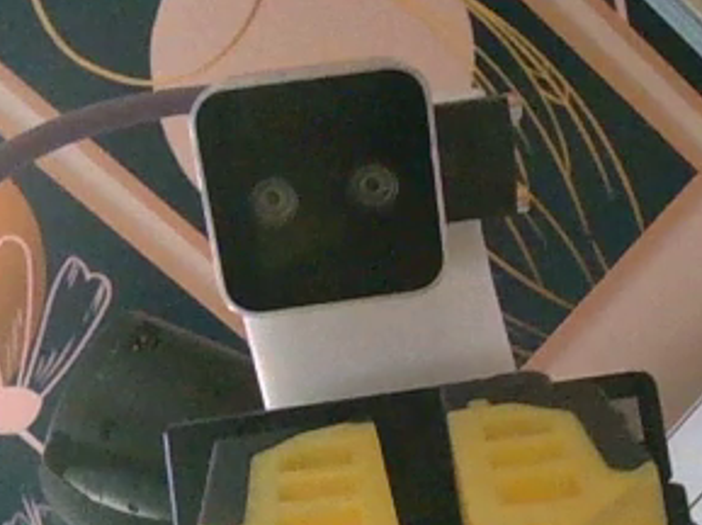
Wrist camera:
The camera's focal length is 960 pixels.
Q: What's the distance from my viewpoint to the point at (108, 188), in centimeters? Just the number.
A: 77.8
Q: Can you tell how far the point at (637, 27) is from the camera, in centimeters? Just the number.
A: 77.2
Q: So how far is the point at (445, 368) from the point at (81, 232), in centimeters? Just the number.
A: 64.3
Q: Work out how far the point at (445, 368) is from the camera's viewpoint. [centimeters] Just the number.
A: 18.2
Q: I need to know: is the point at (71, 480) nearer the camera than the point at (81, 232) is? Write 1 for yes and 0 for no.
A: 1
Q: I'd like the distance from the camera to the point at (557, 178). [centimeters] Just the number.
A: 78.2
